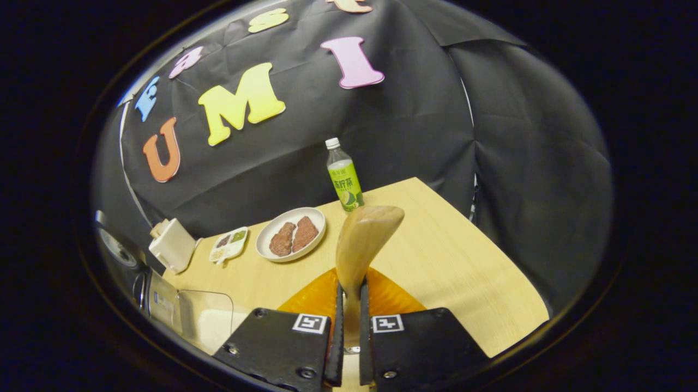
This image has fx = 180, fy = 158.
- camera range to the small divided dish at <229, 245>: 17.4 inches
- farther object (the green bottle at <343, 177> | the wooden table at <447, 267>): the green bottle
- sensor-to-pixel <420, 84> distance: 18.6 inches
- d(the green bottle at <343, 177>, the wooden table at <447, 267>): 11.4 inches
